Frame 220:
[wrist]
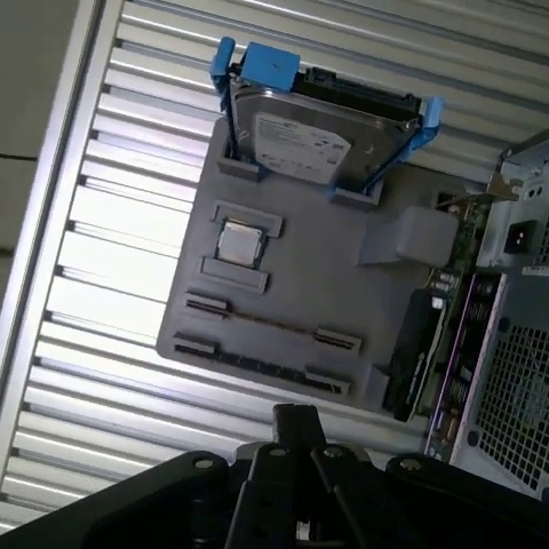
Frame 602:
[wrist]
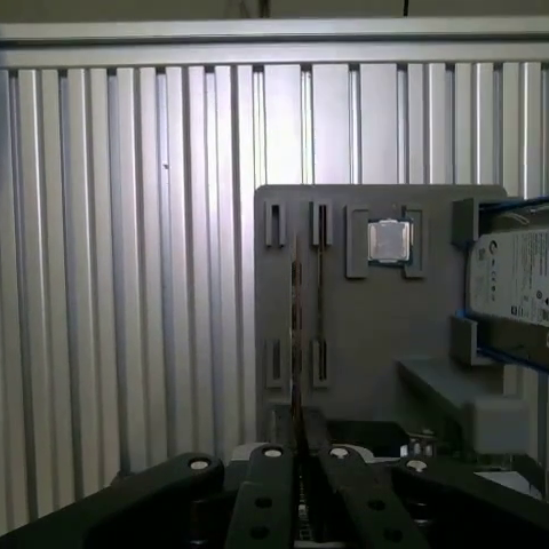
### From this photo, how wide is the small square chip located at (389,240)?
It's about 1.3 inches across.

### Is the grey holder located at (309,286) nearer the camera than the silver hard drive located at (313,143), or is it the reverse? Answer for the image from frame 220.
the silver hard drive

